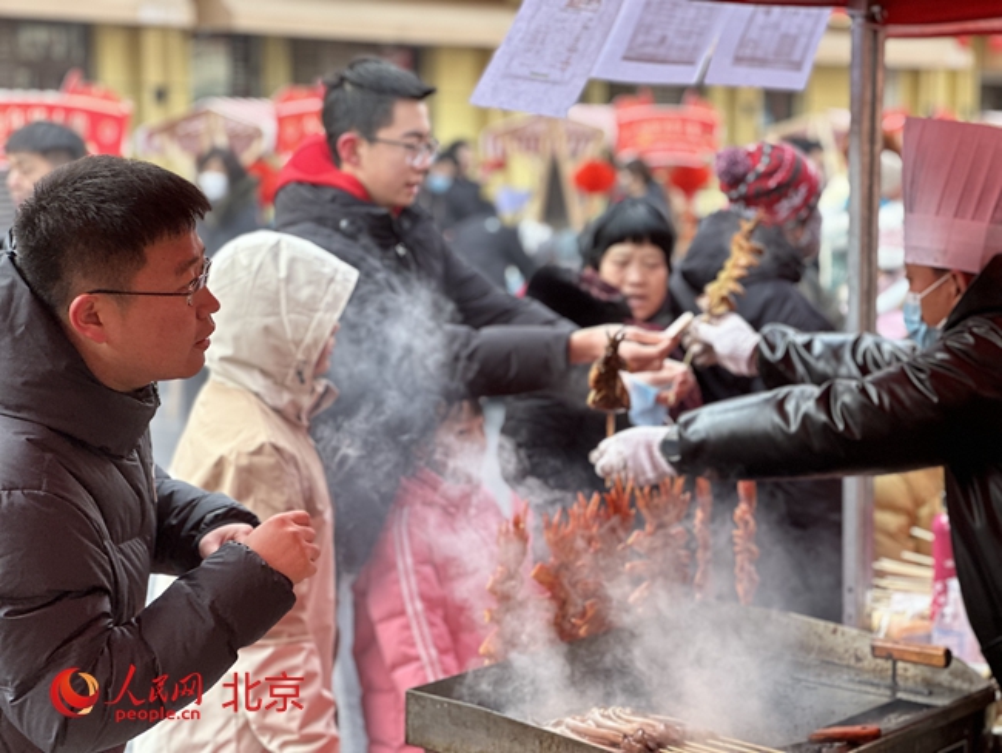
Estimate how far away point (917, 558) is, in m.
3.997
